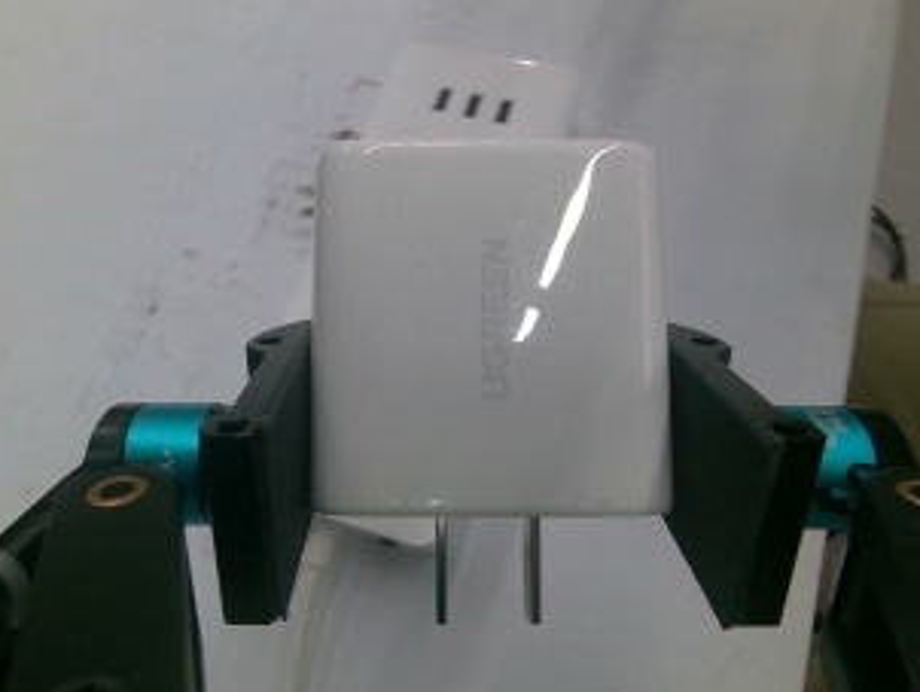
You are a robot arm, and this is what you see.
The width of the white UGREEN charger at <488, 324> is 4.9 cm.
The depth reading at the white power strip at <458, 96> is 29.3 cm.
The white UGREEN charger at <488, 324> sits 9.2 cm from the camera.
